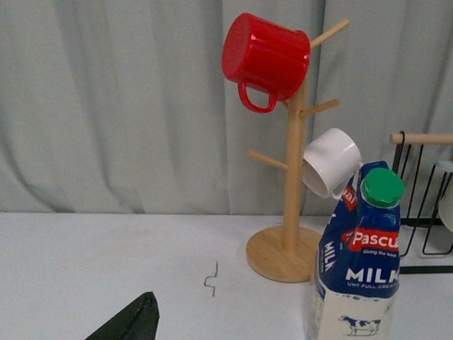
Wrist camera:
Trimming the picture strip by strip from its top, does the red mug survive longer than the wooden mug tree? no
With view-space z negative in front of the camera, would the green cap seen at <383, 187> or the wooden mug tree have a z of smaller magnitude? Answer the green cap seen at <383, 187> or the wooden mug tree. the green cap
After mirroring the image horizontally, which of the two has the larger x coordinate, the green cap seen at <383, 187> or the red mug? the red mug
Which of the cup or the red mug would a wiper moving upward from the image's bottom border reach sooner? the cup
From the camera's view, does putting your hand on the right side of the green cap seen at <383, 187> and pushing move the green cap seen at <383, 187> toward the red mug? yes
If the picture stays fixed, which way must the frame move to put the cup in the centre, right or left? right
